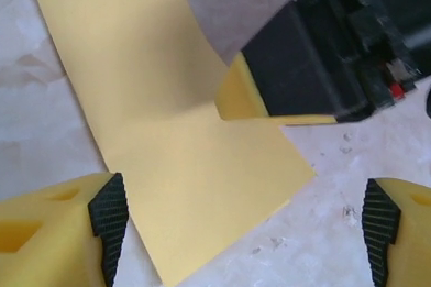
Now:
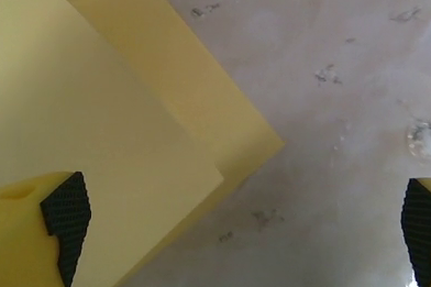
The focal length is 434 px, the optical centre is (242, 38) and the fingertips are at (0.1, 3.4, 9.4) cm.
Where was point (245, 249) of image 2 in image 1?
[266, 259]
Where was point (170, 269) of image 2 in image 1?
[223, 267]
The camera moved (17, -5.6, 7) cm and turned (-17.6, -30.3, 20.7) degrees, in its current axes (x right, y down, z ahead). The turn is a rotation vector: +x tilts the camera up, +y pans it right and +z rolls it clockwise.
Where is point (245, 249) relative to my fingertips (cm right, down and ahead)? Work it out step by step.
In image 1: (266, 259)
Lens distortion: small
Corrected for the turn = (266, 259) rotated by (17.6, 30.3, -20.7) degrees = (577, 71)
Disparity in x = 577 − 245 = 332 px
Pixels from centre = 577 − 242 = 335 px
Depth = (focal length × move right − pixels from centre × move ahead) ÷ disparity = (434 × 17 − 335 × 7) ÷ 332 = (7378 − 2345) ÷ 332 = 5033 ÷ 332 = 15.2 cm
Right of the camera = (x − centre x) × depth ÷ focal length = (245 − 242) × 15.2 ÷ 434 = 0.1 cm
Down from the camera = (y − centre y) × depth ÷ focal length = (249 − 38) × 15.2 ÷ 434 = 7.4 cm
From the fingertips = (right, down, depth) − fingertips = (0.1, 7.4, 15.2) − (0.1, 3.4, 9.4) = (0.0, 4.0, 5.8) cm
Would the fingertips close on that exact spot? no
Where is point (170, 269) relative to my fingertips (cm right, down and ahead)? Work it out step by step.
In image 1: (223, 267)
Lens distortion: small
Corrected for the turn = (223, 267) rotated by (17.6, 30.3, -20.7) degrees = (524, 88)
Disparity in x = 524 − 170 = 354 px
Pixels from centre = 524 − 242 = 282 px
Depth = (focal length × move right − pixels from centre × move ahead) ÷ disparity = (434 × 17 − 282 × 7) ÷ 354 = (7378 − 1974) ÷ 354 = 5404 ÷ 354 = 15.3 cm
Right of the camera = (x − centre x) × depth ÷ focal length = (170 − 242) × 15.3 ÷ 434 = -2.5 cm
Down from the camera = (y − centre y) × depth ÷ focal length = (269 − 38) × 15.3 ÷ 434 = 8.1 cm
From the fingertips = (right, down, depth) − fingertips = (-2.5, 8.1, 15.3) − (0.1, 3.4, 9.4) = (-2.6, 4.7, 5.9) cm
Would the fingertips close on that exact spot? no
